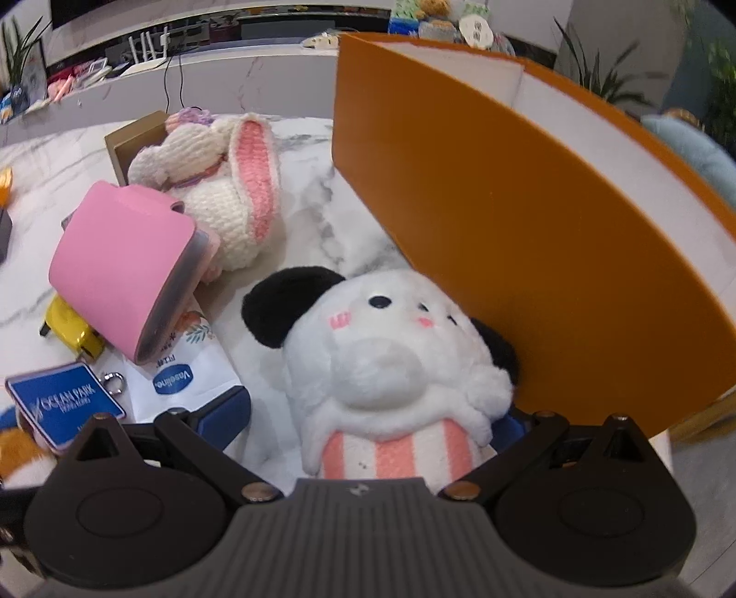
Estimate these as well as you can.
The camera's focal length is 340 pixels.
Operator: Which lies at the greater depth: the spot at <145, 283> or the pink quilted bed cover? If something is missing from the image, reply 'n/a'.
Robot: n/a
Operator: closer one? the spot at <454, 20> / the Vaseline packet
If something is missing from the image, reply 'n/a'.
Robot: The Vaseline packet
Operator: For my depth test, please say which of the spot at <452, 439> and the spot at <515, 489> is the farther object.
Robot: The spot at <452, 439>
